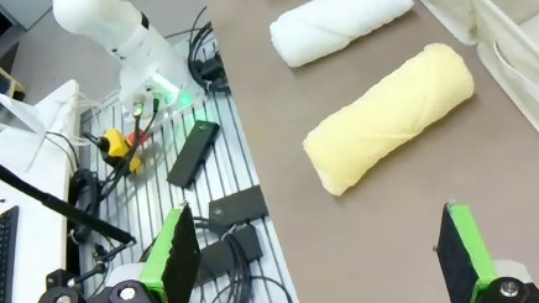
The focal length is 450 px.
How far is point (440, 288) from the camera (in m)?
0.440
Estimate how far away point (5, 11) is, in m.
3.873
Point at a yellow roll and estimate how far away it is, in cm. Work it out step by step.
Position in the image: (415, 95)
Edges: (317, 169), (461, 59)
Span in pixels = √((461 − 317)² + (169 − 59)²) = 181 px
Physical span ≈ 21.7 cm
Depth = focal length × physical span ÷ span in pixels = 450 × 21.7 ÷ 181 = 54.0 cm
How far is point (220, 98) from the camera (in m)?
0.974
